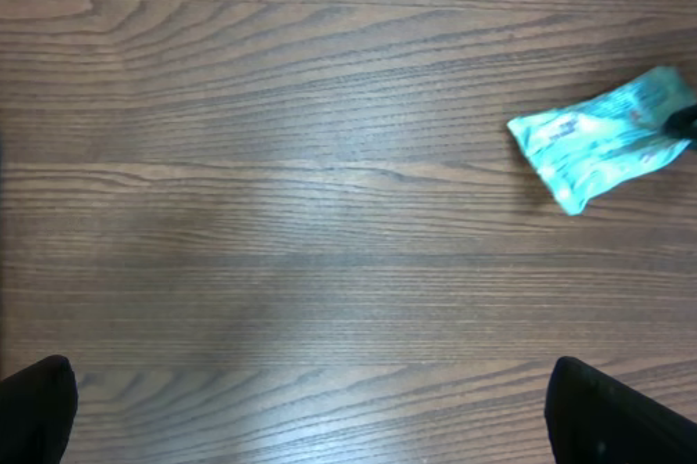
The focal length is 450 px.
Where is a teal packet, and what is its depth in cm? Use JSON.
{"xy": [593, 144], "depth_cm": 32.8}
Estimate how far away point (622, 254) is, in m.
0.373
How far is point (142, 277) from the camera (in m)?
0.348
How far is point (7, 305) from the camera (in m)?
0.342
